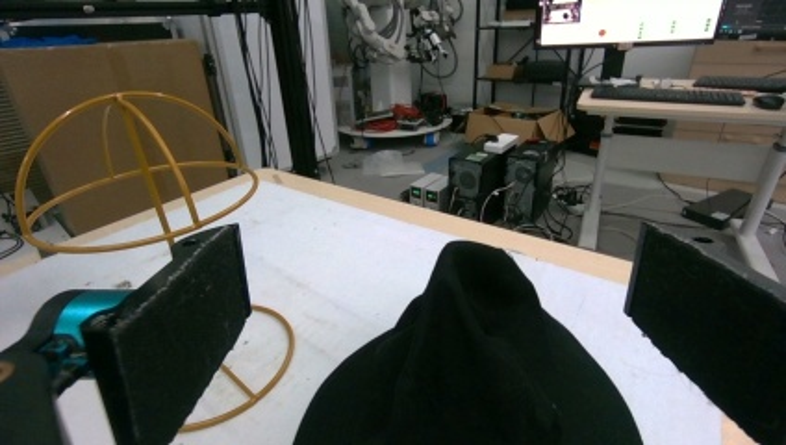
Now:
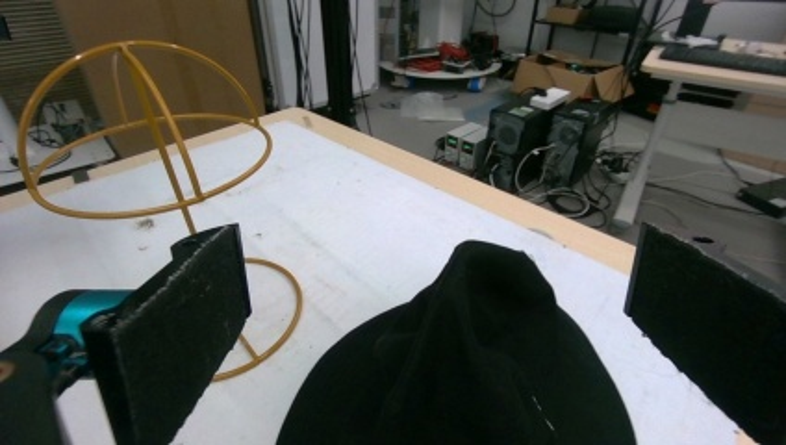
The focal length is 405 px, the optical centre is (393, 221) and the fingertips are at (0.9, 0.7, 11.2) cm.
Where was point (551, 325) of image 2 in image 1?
[537, 321]
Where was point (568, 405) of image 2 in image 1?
[565, 391]
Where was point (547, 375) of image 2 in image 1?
[542, 365]
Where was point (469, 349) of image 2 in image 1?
[469, 323]
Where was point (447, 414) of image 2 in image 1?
[457, 389]
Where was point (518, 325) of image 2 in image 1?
[507, 318]
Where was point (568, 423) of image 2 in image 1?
[568, 405]
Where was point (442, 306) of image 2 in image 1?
[439, 291]
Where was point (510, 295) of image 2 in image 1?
[496, 291]
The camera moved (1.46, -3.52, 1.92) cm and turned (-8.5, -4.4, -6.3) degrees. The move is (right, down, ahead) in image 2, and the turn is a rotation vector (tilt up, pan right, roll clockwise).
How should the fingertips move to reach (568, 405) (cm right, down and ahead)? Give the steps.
Match in image 1: (565, 391)
Lens distortion: small
With the camera's turn undone = (565, 391) rotated by (8.5, 4.4, 6.3) degrees = (576, 347)
Shift in y = 347 - 405 = -58 px
Pixels from centre = 347 - 221 = 126 px
Depth = (focal length * move down - pixels from centre * move ahead) / shift = (405 * (-3.52) - 126 * 1.92) / (-58) = (-1425.6 - 241.92) / (-58) = -1667.52 / (-58) = 28.8 cm
Right of the camera ~ 12.6 cm
Down from the camera ~ 13.2 cm
Offset = (right, down, depth) - fingertips = (12.6, 13.2, 28.8) - (0.9, 0.7, 11.2) = (11.7, 12.5, 17.6) cm
Between the fingers? no
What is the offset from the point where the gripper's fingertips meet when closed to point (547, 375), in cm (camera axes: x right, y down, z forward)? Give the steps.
Match in image 1: (542, 365)
Lens distortion: small
With the camera's turn undone = (542, 365) rotated by (8.5, 4.4, 6.3) degrees = (557, 320)
Shift in y = 320 - 375 = -55 px
Pixels from centre = 320 - 221 = 99 px
Depth = (focal length * move down - pixels from centre * move ahead) / shift = (405 * (-3.52) - 99 * 1.92) / (-55) = (-1425.6 - 190.08) / (-55) = -1615.68 / (-55) = 29.4 cm
Right of the camera ~ 11.4 cm
Down from the camera ~ 11.3 cm
Offset = (right, down, depth) - fingertips = (11.4, 11.3, 29.4) - (0.9, 0.7, 11.2) = (10.5, 10.6, 18.2) cm
Between the fingers? no
